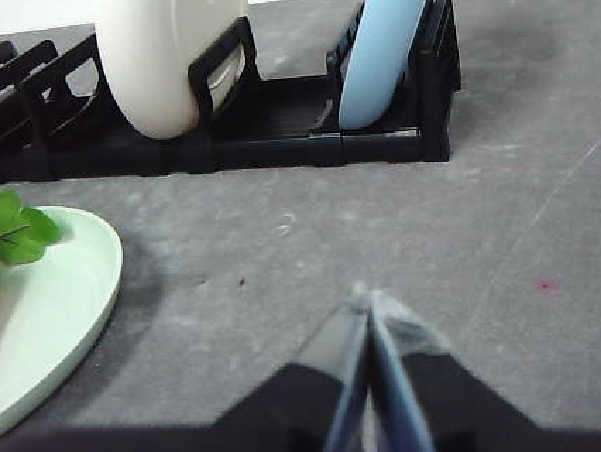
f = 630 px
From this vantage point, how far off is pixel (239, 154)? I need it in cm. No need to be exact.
Around 45 centimetres
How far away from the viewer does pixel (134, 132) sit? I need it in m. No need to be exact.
Around 0.51 metres
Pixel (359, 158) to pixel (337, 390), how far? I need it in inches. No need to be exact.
Around 14 inches
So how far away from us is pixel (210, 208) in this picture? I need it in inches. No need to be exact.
Around 17 inches
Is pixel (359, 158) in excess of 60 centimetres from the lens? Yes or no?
No
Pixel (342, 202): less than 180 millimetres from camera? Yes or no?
No
